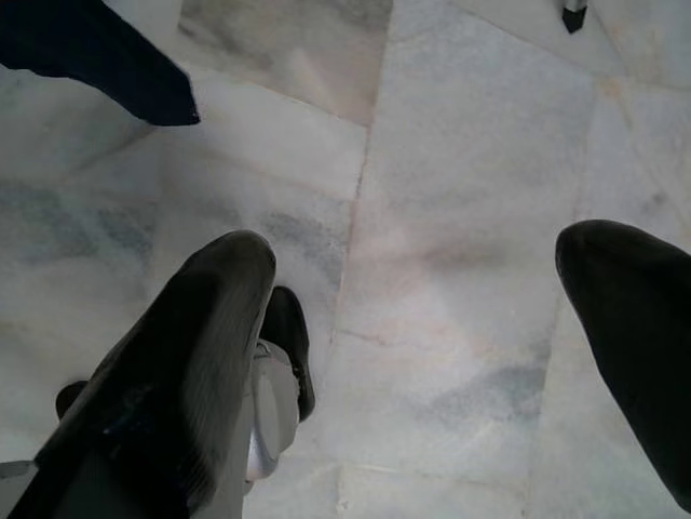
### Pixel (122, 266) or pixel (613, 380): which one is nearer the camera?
pixel (613, 380)

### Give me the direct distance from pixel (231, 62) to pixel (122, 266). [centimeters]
33.1

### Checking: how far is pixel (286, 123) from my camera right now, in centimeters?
63.0

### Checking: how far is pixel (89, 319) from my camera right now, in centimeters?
61.8

